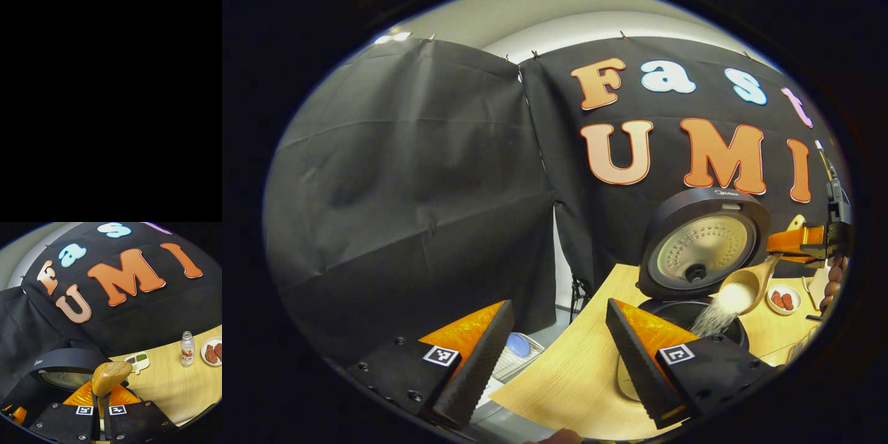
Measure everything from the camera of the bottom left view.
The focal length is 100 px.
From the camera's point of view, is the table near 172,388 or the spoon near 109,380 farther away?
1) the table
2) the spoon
1
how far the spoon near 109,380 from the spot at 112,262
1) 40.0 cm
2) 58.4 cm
2
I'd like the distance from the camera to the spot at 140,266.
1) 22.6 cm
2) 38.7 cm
2
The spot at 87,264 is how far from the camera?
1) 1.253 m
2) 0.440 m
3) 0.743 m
2
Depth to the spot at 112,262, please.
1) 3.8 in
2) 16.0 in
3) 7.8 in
2
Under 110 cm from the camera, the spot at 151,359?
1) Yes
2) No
1
